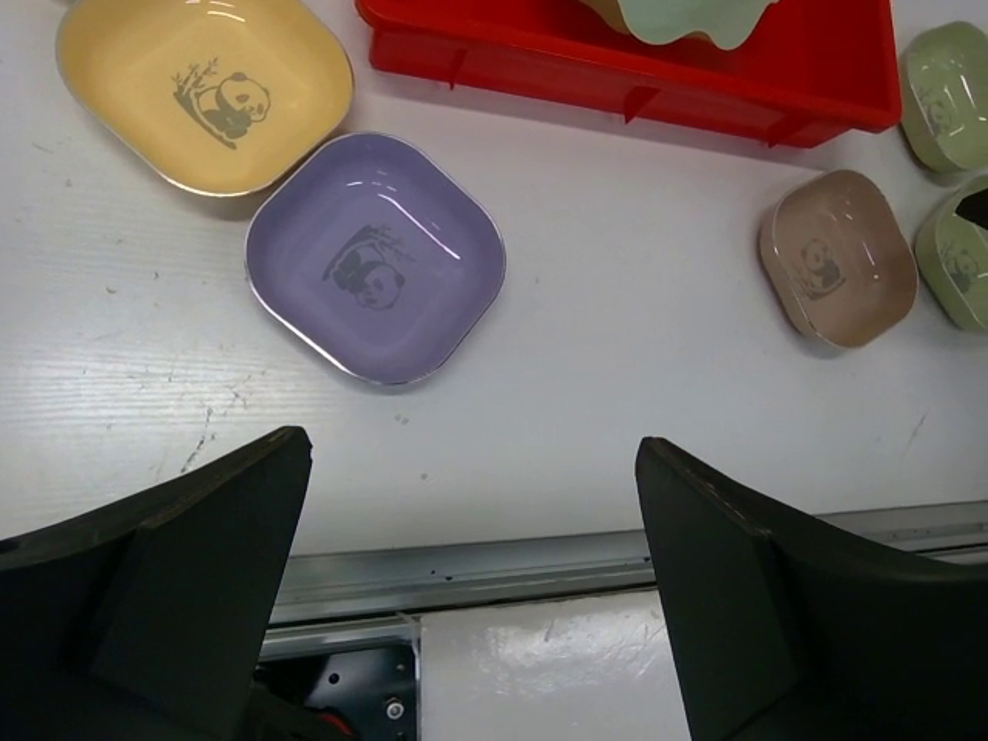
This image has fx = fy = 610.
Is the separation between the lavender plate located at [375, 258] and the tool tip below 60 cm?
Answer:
Yep
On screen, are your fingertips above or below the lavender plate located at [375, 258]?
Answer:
Below
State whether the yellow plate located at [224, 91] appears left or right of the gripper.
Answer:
left
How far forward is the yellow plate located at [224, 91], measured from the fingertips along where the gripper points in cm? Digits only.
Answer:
30.5
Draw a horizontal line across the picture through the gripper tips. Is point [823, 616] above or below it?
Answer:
Below
